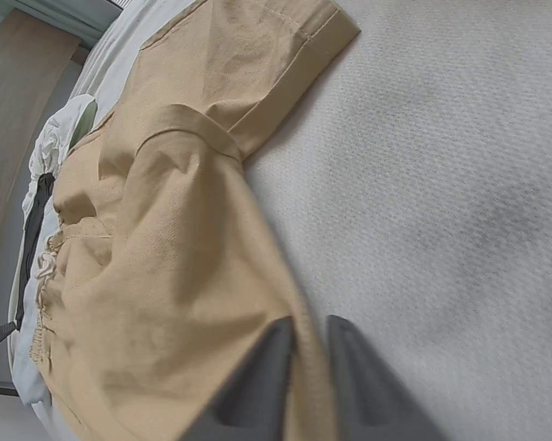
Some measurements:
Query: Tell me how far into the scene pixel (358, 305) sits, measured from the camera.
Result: 90mm
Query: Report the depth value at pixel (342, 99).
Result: 108mm
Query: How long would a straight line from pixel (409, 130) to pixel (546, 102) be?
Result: 47mm
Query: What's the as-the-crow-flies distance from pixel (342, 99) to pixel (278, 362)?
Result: 99mm
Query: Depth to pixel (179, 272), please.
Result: 94mm
